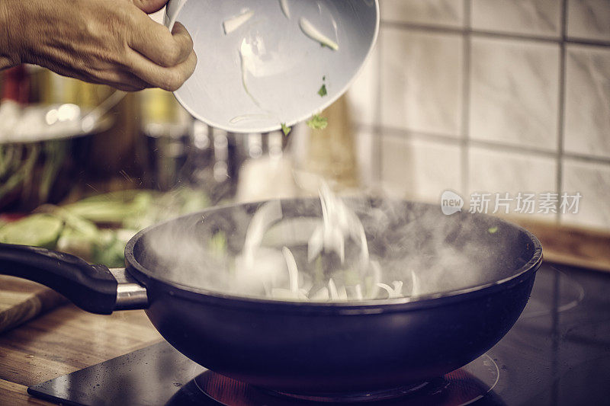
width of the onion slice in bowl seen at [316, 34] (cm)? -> About 0.8 cm.
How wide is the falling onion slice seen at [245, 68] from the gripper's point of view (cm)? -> Around 0.5 cm, I'd say.
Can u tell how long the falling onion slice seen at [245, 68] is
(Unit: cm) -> About 5.0 cm, I think.
